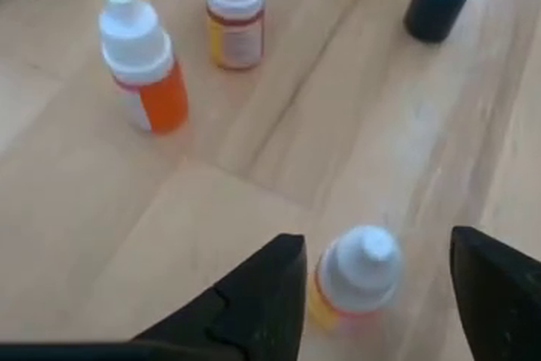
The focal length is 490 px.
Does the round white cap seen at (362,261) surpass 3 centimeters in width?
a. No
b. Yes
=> a.
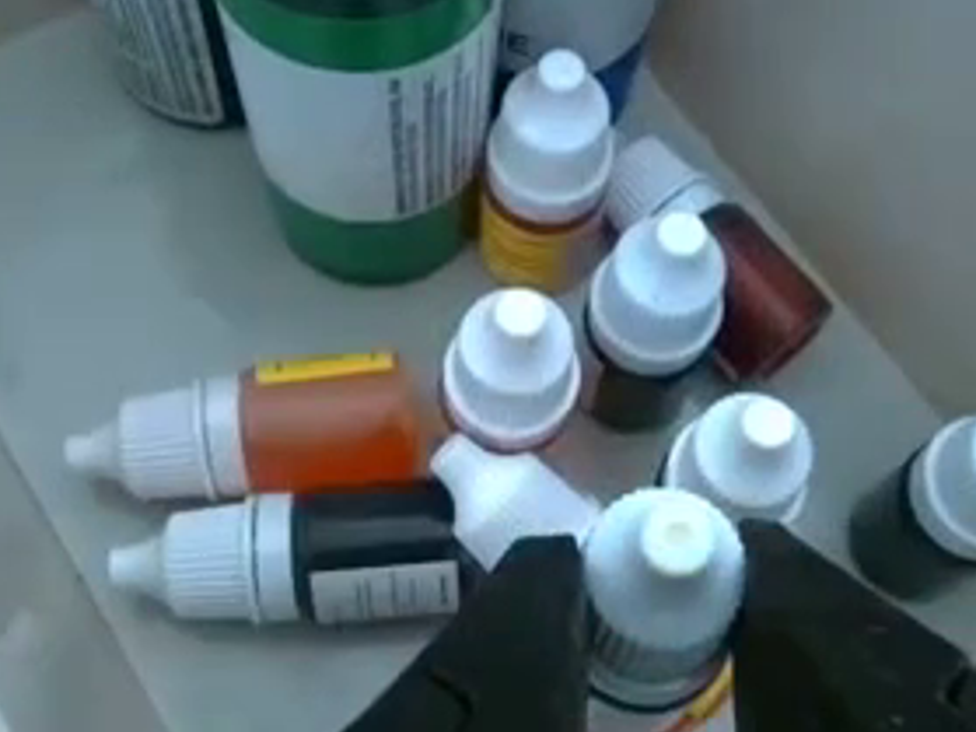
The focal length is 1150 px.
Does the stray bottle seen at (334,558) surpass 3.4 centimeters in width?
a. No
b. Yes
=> a.
